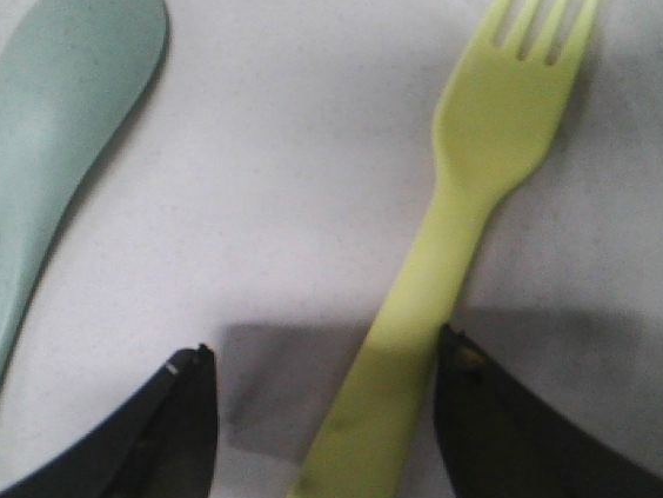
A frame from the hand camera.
(1) Are the camera and the plate located at x=282, y=138 less than 59 mm apart? Write 1 for yes and 0 for no.
Solution: 0
(2) depth of the fork located at x=468, y=184
Use a full sentence.
Solution: Judging by eye, the fork located at x=468, y=184 is 125 mm from the camera.
(3) Which has more distance from the camera: the point at x=509, y=296 or the point at x=461, y=370? Use a full sentence.
Solution: Between the point at x=461, y=370 and the point at x=509, y=296, the one lying at greater depth is the point at x=509, y=296.
(4) The plate located at x=282, y=138 is how far from the fork located at x=468, y=184? Use a full sentence.
Solution: A string stretched from the fork located at x=468, y=184 to the plate located at x=282, y=138 would measure 45 mm.
